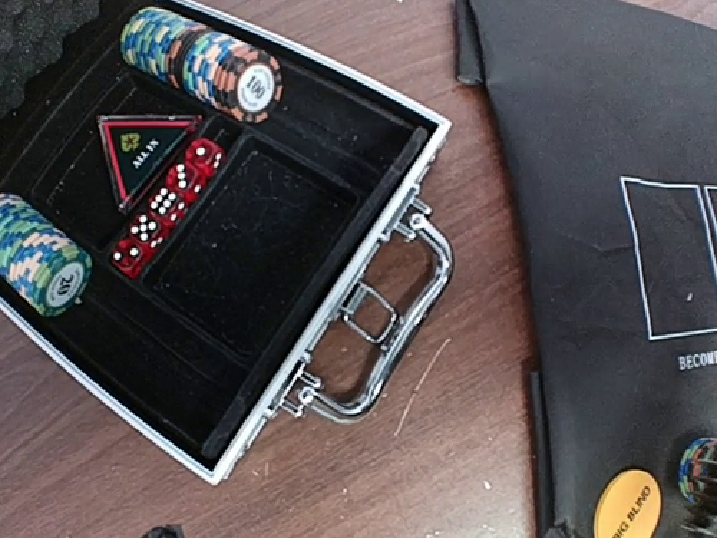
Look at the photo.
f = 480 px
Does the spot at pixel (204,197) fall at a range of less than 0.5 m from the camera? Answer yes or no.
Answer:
Yes.
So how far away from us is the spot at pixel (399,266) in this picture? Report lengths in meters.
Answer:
0.246 m.
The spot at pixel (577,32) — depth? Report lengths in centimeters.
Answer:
28.3 cm.
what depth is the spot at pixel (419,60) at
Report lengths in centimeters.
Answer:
28.1 cm.
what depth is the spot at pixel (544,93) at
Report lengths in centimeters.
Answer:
26.5 cm.
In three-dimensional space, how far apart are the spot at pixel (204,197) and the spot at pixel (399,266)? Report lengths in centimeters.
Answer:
10.7 cm.
